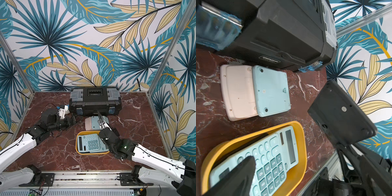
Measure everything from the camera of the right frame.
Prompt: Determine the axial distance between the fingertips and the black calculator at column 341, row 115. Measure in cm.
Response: About 11.0 cm

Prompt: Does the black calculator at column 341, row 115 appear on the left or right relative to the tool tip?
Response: Right

